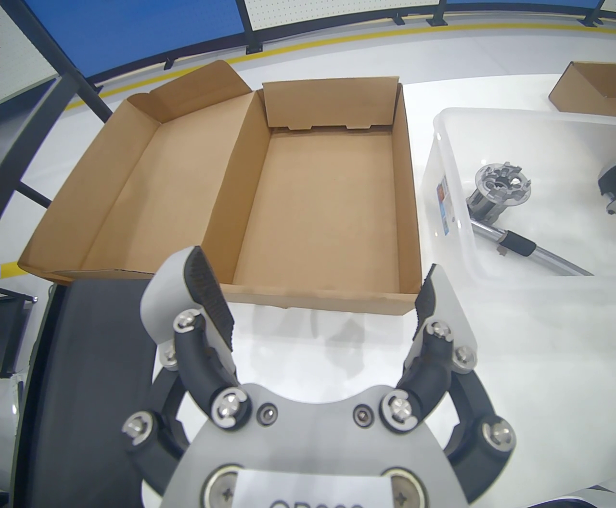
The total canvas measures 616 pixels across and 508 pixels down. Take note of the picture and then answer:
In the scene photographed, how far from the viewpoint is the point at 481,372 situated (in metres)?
0.22

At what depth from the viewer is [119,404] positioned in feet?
0.83

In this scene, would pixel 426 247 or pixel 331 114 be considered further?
pixel 331 114

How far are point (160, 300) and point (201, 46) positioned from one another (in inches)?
89.90

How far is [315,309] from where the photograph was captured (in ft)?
0.86

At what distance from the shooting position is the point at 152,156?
363mm

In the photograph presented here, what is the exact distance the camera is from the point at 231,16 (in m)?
1.48

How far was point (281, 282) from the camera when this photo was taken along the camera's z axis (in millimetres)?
290

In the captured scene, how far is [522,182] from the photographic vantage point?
0.776ft

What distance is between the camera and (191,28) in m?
1.49

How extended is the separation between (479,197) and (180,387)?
325 millimetres

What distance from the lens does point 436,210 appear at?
0.28 metres

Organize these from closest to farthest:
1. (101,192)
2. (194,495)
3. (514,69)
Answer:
(194,495) < (101,192) < (514,69)

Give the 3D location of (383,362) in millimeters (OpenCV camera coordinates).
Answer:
(84, 111, 237)

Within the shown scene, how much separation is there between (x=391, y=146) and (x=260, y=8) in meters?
1.95

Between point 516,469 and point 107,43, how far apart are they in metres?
2.58

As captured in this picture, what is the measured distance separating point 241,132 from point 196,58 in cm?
205.4

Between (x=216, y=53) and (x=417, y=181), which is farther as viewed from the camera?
(x=216, y=53)

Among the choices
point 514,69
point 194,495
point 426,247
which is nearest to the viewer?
point 194,495

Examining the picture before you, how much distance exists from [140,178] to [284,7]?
197.3cm

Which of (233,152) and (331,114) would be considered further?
(331,114)

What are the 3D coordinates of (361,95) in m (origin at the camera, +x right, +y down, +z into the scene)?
(0.086, -0.237, 0.330)

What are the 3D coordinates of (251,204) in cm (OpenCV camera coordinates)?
(-7.5, -7.6, 34.3)
